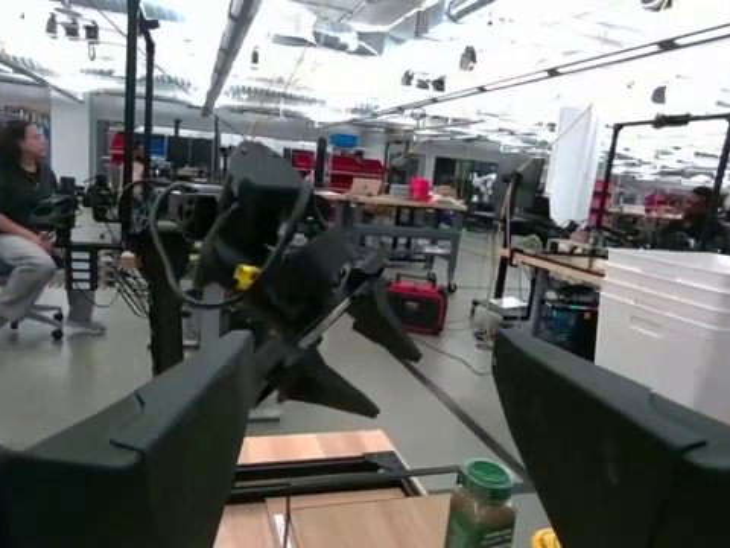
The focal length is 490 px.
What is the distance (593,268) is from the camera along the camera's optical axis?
331.0 centimetres

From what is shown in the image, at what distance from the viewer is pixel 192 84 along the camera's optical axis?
5.14 meters

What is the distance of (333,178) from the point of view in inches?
211.90

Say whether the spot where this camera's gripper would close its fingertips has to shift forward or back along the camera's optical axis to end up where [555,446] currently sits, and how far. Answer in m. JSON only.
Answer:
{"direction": "back", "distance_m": 0.025}

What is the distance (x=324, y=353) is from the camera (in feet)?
11.94

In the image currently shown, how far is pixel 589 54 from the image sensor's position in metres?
5.00

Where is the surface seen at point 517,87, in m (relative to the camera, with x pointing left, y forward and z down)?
(-1.654, 5.497, -2.033)

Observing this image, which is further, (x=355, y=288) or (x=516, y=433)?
(x=355, y=288)

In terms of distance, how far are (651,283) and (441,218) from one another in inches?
171.95

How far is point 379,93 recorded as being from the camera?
18.462 feet

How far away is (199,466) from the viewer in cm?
7.3

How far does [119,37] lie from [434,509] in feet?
19.74

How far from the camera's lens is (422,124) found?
5716 mm

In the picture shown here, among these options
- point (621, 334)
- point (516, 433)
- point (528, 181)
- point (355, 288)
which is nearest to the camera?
point (516, 433)

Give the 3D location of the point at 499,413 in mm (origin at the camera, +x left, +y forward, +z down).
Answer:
(-777, 2951, 811)

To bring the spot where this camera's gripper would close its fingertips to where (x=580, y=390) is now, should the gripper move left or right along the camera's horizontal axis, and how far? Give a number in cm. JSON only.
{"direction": "right", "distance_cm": 3.1}

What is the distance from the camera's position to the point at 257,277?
0.41m

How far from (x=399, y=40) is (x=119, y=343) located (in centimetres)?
424.6

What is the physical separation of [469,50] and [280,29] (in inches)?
81.17

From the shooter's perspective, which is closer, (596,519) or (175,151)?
(596,519)

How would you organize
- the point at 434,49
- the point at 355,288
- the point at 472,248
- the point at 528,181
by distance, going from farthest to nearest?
the point at 472,248, the point at 434,49, the point at 528,181, the point at 355,288

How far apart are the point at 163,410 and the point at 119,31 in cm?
622.5

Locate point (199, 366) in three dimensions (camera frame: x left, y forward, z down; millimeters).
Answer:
(28, 83, 16)

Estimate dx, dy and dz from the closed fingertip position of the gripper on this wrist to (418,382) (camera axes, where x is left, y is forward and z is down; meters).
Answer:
(-0.346, 3.188, 0.697)

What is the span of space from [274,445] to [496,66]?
5498 mm

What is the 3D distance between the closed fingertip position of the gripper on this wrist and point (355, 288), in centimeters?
33.6

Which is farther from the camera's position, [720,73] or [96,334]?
[720,73]
